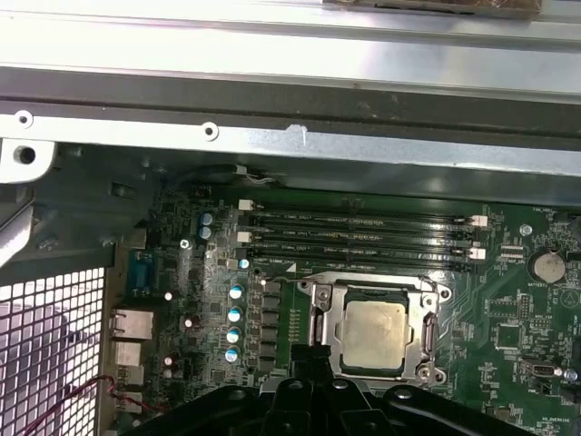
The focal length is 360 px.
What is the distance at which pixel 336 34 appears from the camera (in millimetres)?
268

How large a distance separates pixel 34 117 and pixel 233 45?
0.20m

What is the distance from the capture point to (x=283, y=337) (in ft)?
0.79

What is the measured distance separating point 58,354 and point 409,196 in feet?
0.70

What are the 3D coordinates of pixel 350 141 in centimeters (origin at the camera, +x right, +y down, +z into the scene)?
(1.6, -2.1, 9.4)

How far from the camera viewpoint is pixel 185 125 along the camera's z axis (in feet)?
0.31

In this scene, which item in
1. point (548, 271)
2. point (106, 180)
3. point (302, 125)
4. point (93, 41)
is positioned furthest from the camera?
point (93, 41)

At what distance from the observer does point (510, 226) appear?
24.0 centimetres

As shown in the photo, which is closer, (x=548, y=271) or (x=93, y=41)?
(x=548, y=271)

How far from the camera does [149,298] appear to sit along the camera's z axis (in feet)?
0.77

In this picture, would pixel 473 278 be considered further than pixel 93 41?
No

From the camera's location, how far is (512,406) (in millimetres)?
238

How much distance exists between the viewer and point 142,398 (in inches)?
9.01

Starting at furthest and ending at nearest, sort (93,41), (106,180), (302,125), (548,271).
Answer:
(93,41) > (548,271) > (106,180) > (302,125)

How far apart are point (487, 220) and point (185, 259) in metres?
0.20

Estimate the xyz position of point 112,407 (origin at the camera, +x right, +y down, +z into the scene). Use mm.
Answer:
(-109, 115, 221)

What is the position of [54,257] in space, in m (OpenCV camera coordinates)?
(-0.104, 0.016, 0.158)

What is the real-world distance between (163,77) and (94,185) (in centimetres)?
7.0

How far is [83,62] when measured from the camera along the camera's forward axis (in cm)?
26.6

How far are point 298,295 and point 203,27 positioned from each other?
208 mm

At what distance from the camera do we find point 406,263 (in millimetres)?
239

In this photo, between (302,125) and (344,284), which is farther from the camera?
(344,284)

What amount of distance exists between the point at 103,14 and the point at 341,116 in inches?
10.41
